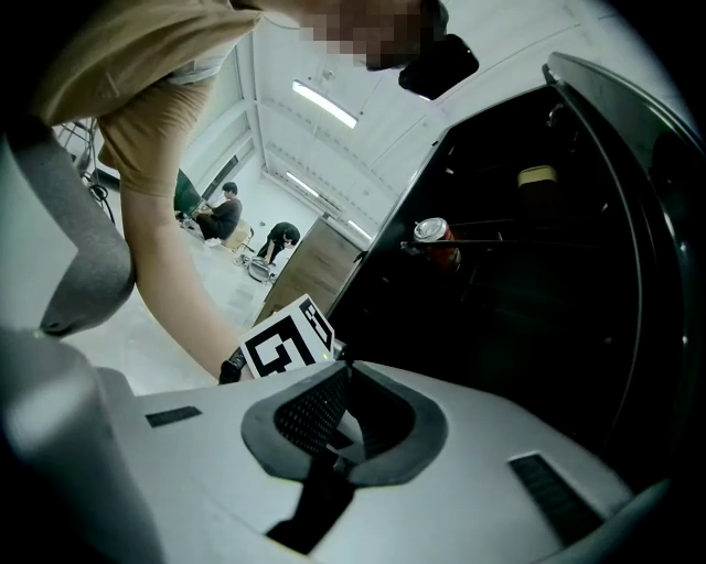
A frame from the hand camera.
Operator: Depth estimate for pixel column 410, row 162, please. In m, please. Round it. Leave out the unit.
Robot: 2.60
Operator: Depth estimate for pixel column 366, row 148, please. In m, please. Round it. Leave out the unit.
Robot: 2.70
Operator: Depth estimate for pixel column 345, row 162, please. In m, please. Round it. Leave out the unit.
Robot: 3.23
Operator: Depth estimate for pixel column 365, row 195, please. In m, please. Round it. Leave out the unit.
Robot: 4.05
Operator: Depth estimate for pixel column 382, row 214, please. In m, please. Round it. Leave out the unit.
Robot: 4.46
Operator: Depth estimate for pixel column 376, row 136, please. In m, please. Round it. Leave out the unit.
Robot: 2.36
